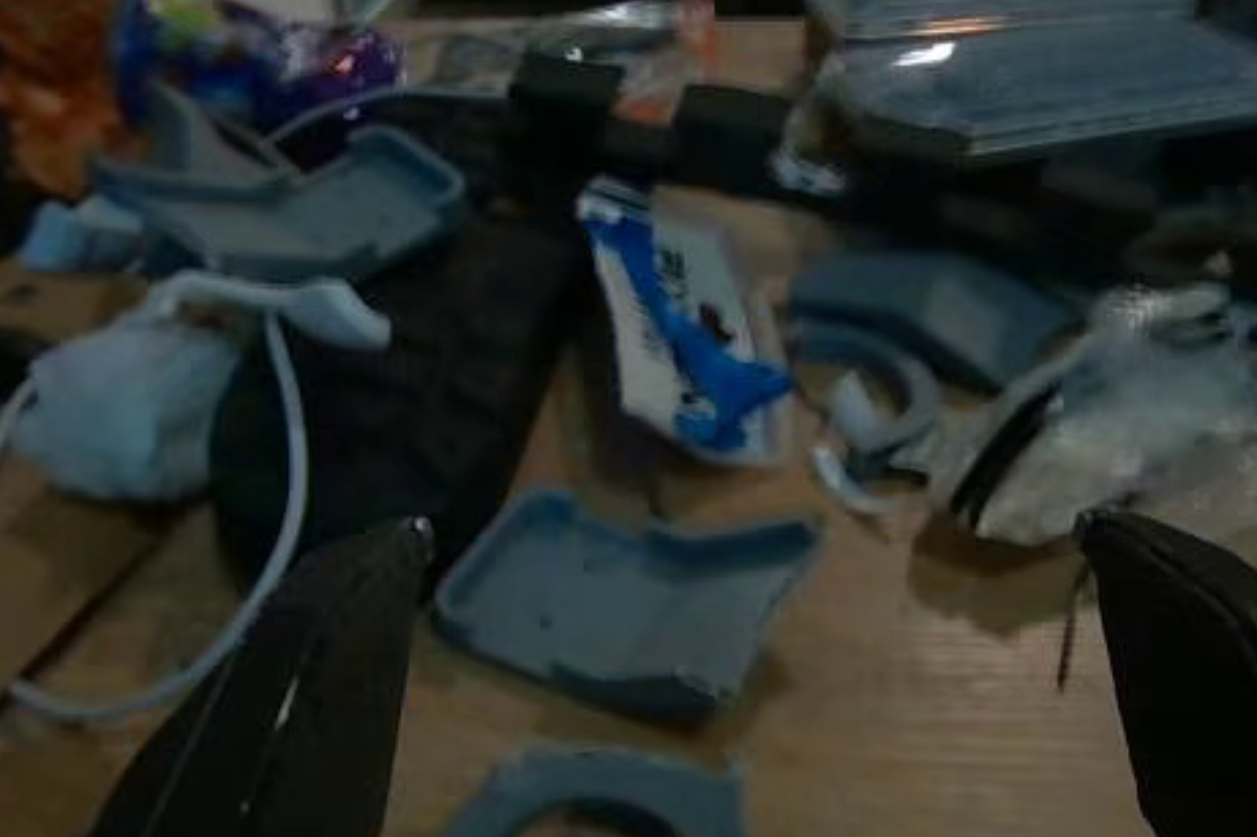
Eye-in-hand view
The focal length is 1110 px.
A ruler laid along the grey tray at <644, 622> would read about 7 centimeters.
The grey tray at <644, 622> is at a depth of 25 centimeters.
